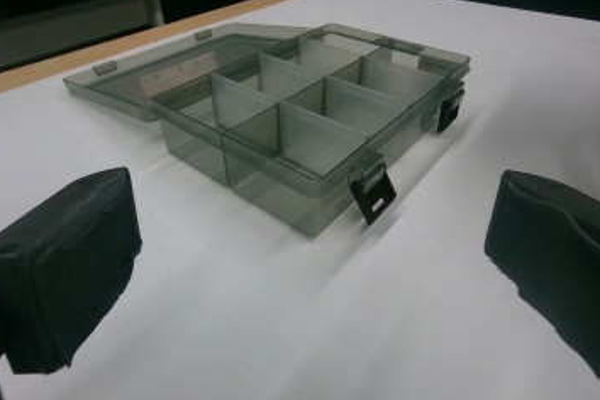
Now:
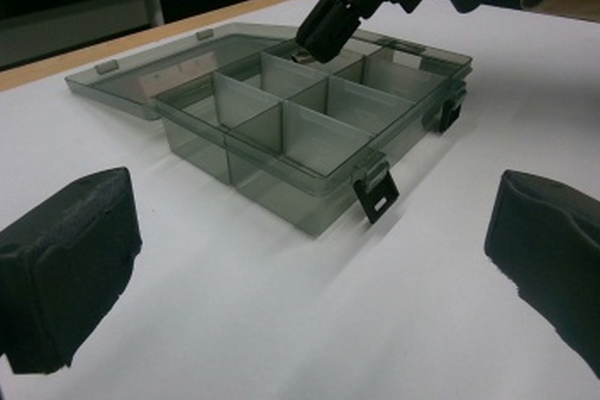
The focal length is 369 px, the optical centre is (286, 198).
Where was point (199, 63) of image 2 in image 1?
[198, 63]
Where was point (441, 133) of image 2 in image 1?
[439, 133]
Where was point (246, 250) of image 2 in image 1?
[243, 251]
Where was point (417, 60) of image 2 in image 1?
[416, 60]
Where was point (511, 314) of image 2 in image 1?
[507, 315]
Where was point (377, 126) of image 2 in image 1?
[374, 126]
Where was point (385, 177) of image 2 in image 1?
[382, 177]
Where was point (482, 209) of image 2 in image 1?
[479, 209]
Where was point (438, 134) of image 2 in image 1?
[436, 135]
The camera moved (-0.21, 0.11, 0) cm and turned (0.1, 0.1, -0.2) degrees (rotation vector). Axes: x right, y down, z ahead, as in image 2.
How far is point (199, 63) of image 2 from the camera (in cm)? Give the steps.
In image 1: (198, 63)
Lens distortion: small
With the camera's turn undone = (198, 63) rotated by (-0.1, -0.1, 0.2) degrees = (198, 63)
Shift in x = 198 - 199 = -1 px, too small to triangulate
Estimated depth: about 36.2 cm
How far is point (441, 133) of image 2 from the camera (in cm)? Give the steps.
In image 1: (439, 133)
Lens distortion: small
With the camera's turn undone = (439, 133) rotated by (-0.1, -0.1, 0.2) degrees = (438, 134)
Shift in x = 438 - 441 = -3 px, too small to triangulate
Estimated depth: about 27.5 cm
